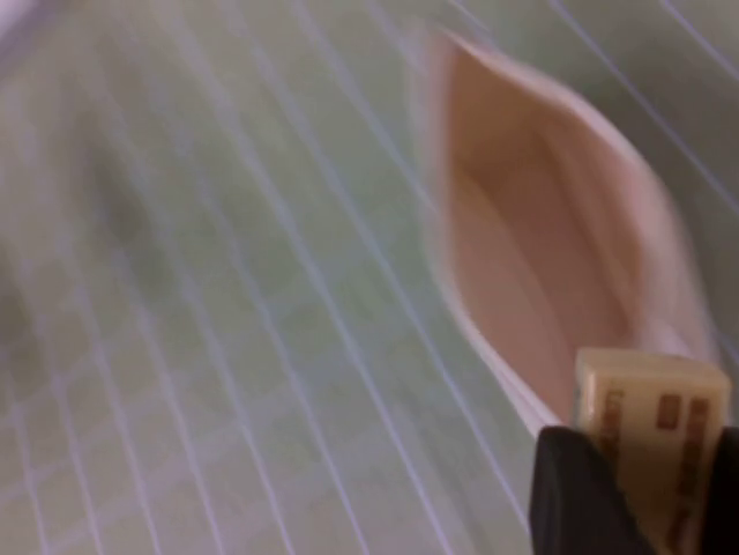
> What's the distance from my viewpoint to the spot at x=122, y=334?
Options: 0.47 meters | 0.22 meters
0.47 meters
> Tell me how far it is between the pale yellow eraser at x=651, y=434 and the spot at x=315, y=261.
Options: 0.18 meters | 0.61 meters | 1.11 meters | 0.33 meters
0.33 meters
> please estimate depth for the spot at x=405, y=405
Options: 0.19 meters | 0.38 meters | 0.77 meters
0.38 meters
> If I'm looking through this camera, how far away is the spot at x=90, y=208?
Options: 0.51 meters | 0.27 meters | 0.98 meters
0.51 meters
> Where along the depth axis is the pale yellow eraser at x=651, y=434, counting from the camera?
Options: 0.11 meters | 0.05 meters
0.11 meters
